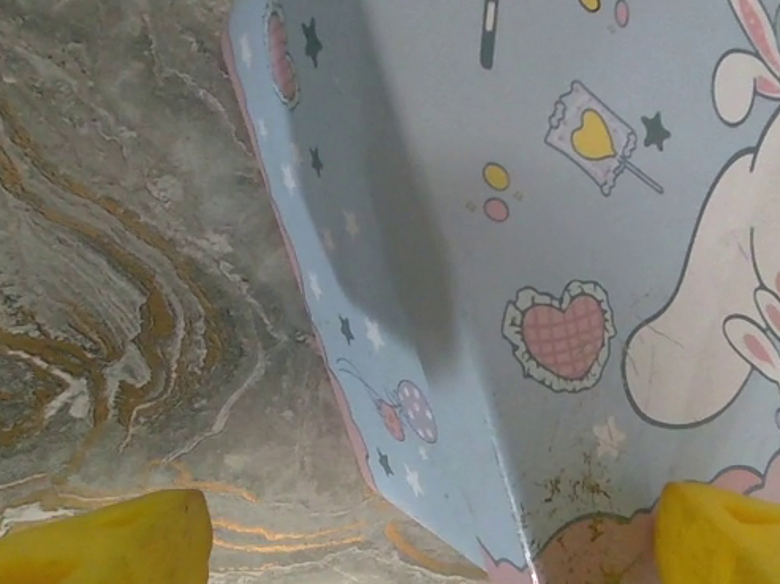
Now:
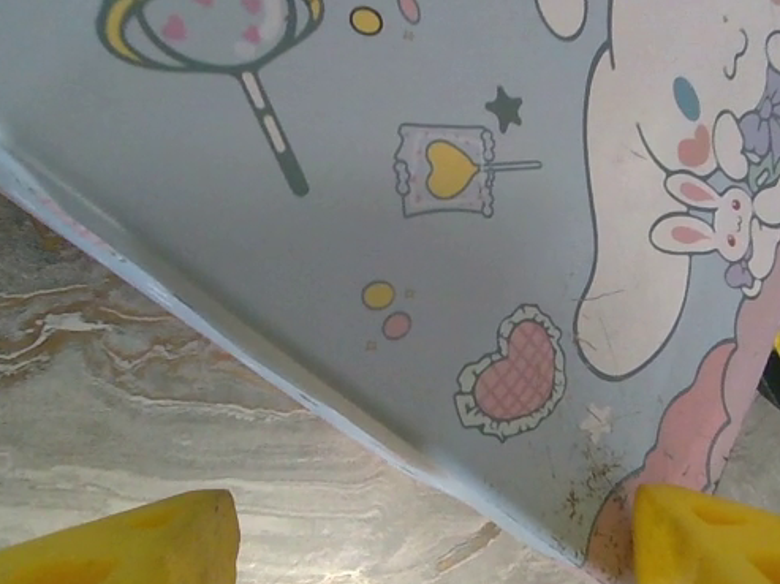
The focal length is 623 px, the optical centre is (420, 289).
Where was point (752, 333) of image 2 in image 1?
moved
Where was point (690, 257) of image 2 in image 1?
moved
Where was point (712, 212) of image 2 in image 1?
moved
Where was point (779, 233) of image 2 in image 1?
moved
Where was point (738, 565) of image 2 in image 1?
on the gripper
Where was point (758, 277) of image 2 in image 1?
moved
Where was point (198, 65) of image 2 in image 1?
moved
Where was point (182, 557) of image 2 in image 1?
on the gripper
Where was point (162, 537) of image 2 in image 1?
on the gripper
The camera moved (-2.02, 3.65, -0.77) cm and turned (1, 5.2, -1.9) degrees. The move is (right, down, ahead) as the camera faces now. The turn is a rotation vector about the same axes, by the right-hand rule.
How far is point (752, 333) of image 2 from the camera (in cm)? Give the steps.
Match in image 1: it moved, so can't triangulate
Depth by eye ≈ 10.4 cm
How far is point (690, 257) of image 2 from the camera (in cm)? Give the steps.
Match in image 1: it moved, so can't triangulate
Depth by eye ≈ 9.7 cm
